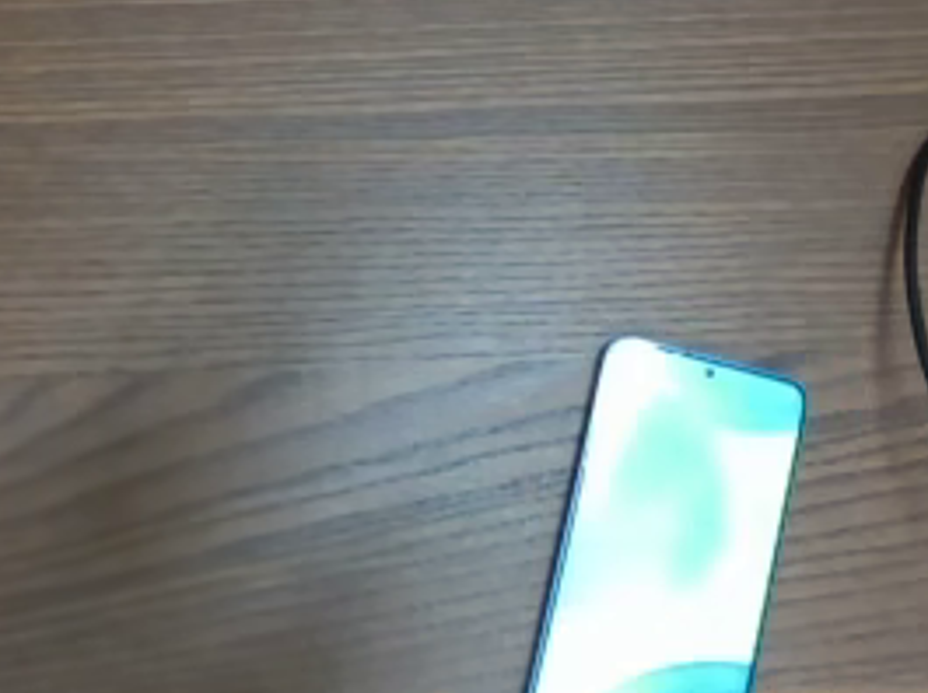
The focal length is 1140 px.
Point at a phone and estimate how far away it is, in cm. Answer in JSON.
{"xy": [642, 670], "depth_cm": 38.9}
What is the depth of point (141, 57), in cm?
40.4
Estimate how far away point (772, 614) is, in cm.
40.3
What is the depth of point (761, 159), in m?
0.421
